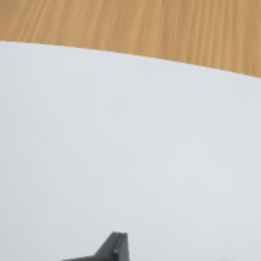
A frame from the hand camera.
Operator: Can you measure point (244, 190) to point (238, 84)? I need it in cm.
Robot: It comes to 7.8 centimetres.
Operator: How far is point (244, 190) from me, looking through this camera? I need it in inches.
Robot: Approximately 7.6 inches.
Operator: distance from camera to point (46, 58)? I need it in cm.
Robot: I'd say 23.3 centimetres.
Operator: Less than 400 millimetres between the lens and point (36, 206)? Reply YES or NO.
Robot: YES
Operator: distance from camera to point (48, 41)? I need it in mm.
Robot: About 240 millimetres from the camera.
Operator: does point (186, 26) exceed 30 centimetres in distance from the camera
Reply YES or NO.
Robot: NO
